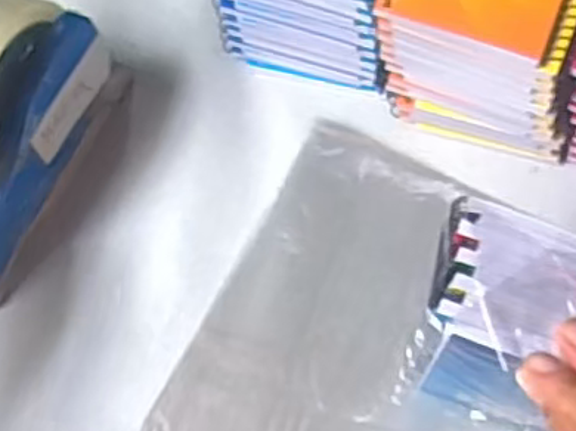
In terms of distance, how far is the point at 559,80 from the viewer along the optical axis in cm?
41.2

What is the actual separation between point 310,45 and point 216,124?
0.075 m

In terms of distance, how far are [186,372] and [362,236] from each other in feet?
0.388

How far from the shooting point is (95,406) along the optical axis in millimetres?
468

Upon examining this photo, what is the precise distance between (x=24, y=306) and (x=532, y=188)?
0.289 meters

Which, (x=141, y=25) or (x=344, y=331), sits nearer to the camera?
(x=344, y=331)

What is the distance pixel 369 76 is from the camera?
1.632 ft

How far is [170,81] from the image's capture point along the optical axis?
52.7 cm

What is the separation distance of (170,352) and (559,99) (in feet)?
0.779

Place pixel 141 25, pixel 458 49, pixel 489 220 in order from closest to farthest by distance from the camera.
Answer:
1. pixel 489 220
2. pixel 458 49
3. pixel 141 25

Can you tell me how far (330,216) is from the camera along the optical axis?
49.3 centimetres

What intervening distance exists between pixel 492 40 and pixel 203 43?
19.6cm

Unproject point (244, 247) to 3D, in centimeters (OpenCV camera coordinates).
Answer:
(-2.4, 1.7, 49.0)

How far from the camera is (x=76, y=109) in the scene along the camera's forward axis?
1.585 ft

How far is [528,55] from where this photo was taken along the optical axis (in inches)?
15.67

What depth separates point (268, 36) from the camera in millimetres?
496

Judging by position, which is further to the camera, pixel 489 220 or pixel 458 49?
pixel 458 49

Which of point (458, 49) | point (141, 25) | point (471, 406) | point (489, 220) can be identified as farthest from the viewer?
point (141, 25)

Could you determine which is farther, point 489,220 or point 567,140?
point 567,140

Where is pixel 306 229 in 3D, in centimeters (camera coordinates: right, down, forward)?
(1.0, 0.7, 49.2)

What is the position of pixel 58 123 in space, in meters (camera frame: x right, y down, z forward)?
(-0.124, -0.050, 0.473)

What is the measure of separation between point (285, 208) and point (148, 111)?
0.337 feet

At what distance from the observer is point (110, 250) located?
1.632 ft
